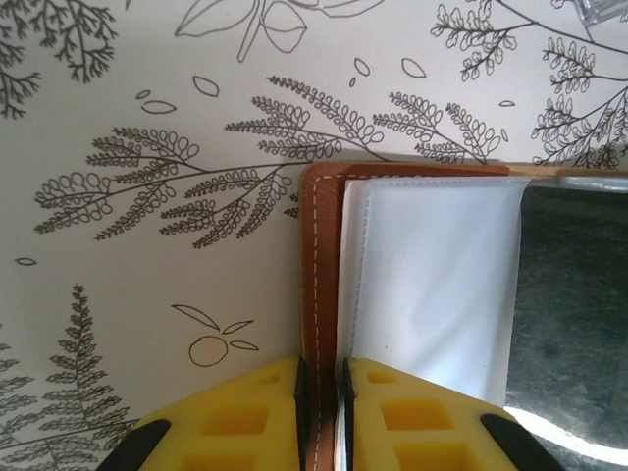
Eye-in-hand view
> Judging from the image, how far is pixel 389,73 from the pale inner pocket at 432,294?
5.6 cm
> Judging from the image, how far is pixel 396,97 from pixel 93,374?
9.2 cm
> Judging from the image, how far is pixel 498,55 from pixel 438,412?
8.6 cm
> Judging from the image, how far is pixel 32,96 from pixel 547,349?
14.1 cm
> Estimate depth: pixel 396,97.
9.0 cm
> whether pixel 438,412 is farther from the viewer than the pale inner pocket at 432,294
Nope
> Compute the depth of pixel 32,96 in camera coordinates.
6.9 cm
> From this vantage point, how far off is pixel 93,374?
8.2 cm
